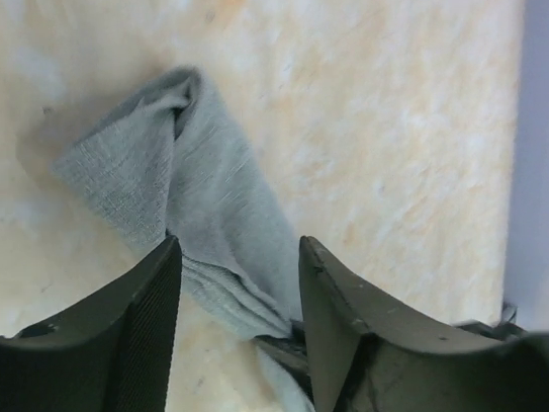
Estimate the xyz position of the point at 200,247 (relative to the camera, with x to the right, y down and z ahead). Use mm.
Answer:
(-39, 22, 227)

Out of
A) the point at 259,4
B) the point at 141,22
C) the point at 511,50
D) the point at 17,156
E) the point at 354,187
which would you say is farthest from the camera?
the point at 511,50

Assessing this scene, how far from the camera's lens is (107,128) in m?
0.183

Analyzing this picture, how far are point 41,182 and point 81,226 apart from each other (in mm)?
27

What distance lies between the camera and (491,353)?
4.3 centimetres

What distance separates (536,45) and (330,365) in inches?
27.44

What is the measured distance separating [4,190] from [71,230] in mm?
33

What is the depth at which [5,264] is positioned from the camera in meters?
0.170

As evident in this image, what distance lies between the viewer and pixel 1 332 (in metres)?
0.173

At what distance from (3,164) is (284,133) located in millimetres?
168

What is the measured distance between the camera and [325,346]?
106 millimetres

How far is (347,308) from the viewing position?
0.089 m

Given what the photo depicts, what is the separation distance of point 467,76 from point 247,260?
0.374 m

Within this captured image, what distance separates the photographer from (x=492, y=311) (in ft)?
2.265

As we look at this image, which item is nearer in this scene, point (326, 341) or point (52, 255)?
point (326, 341)

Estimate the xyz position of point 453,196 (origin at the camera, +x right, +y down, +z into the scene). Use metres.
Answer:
(0.201, -0.011, 0.509)

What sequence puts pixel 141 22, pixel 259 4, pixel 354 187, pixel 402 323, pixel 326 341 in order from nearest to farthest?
pixel 402 323
pixel 326 341
pixel 141 22
pixel 259 4
pixel 354 187

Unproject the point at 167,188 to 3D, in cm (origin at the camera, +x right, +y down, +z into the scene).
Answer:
(-5.1, -0.8, 20.3)

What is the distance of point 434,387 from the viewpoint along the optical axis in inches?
2.04

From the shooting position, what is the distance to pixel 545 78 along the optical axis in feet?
2.150

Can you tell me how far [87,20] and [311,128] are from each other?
0.166 m

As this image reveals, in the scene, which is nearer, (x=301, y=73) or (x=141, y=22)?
(x=141, y=22)

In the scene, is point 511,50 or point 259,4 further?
point 511,50
